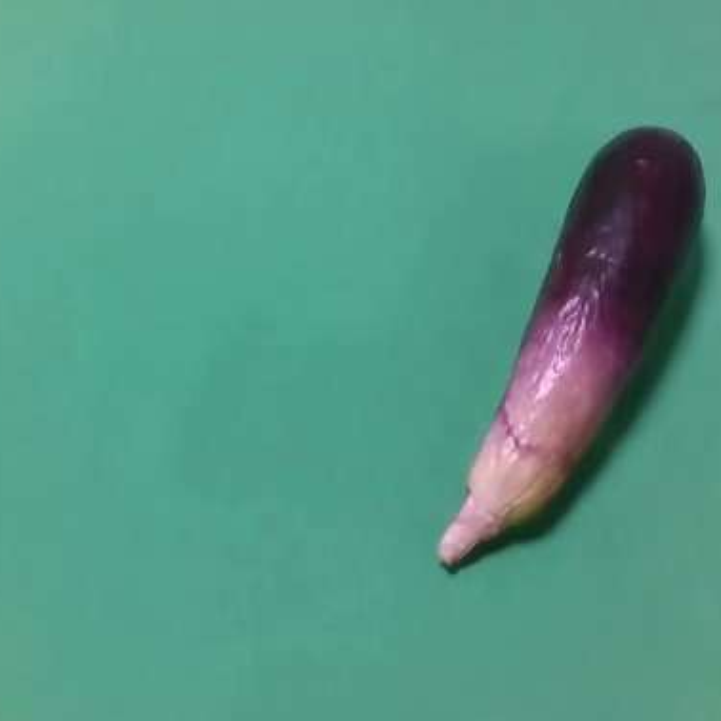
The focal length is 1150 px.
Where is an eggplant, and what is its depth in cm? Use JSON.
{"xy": [630, 227], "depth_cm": 36.9}
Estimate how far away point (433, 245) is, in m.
0.410
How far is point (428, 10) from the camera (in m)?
0.469
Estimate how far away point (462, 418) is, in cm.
37.5
